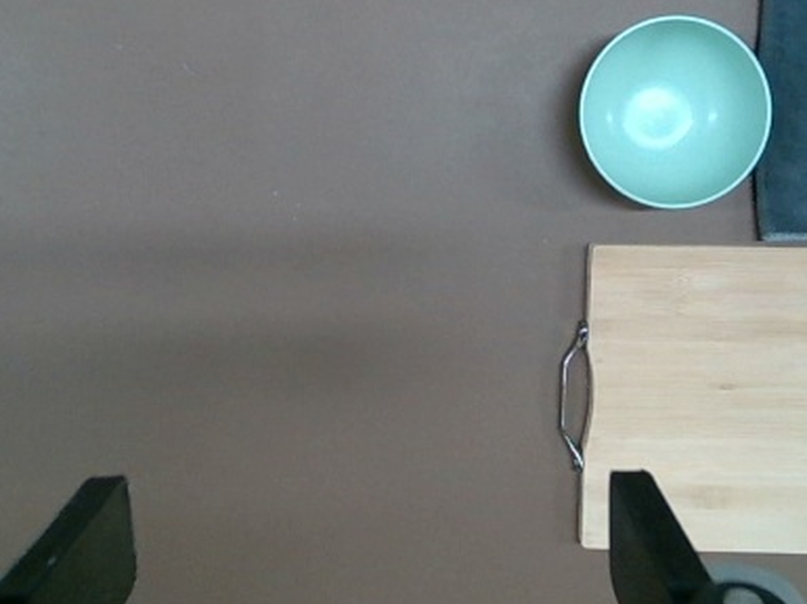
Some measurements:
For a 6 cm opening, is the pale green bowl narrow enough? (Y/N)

N.

